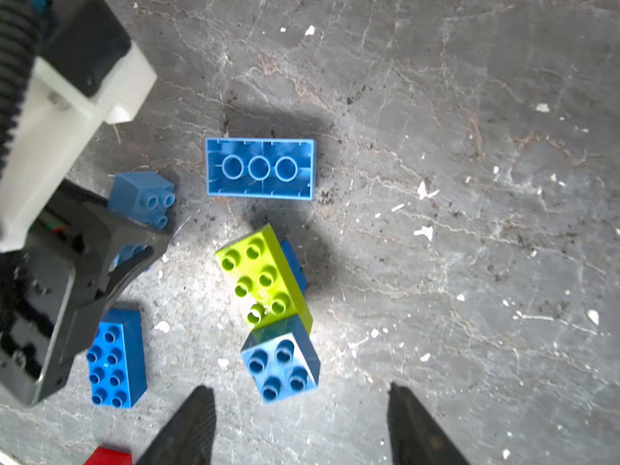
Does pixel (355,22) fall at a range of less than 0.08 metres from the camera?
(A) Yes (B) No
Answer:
B
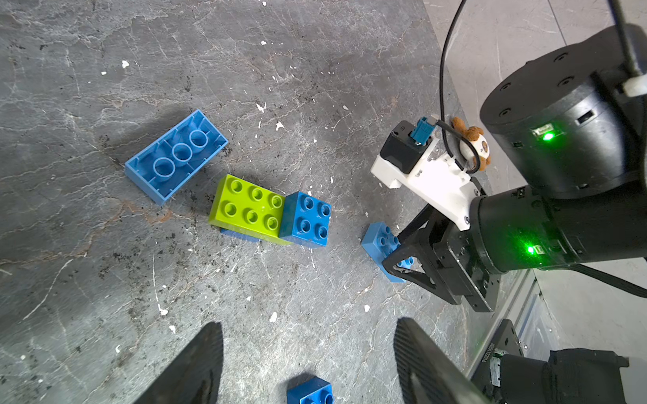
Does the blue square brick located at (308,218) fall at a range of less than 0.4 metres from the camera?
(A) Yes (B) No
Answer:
A
